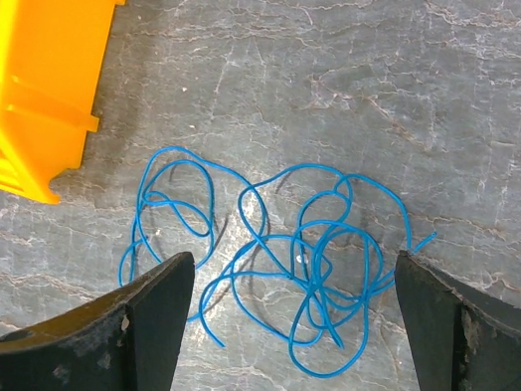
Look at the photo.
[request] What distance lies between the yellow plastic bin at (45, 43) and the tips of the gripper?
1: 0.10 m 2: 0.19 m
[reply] 2
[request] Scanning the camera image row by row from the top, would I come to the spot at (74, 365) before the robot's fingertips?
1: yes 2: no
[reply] 2
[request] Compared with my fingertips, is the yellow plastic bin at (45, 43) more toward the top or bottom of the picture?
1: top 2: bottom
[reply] 1
